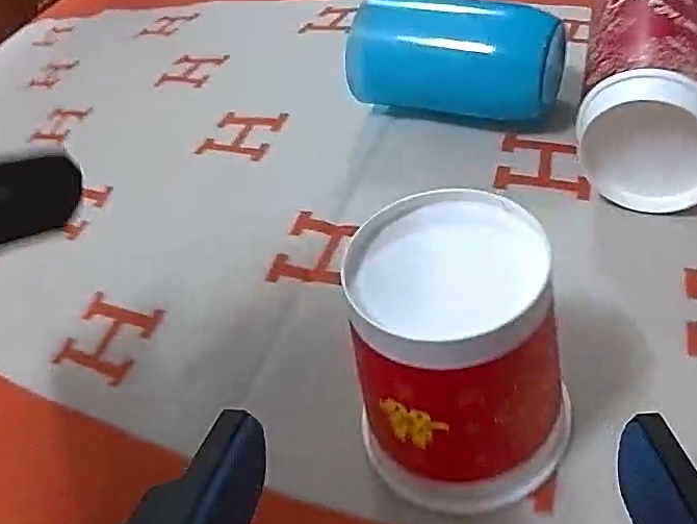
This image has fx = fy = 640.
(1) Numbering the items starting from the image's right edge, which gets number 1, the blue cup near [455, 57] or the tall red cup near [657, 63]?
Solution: The tall red cup.
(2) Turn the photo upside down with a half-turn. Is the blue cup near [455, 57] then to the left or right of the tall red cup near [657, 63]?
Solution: Right.
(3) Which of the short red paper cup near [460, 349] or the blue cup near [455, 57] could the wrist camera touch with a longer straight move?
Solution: The blue cup.
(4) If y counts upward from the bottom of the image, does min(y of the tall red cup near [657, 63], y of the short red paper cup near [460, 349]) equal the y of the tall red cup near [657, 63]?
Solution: No.
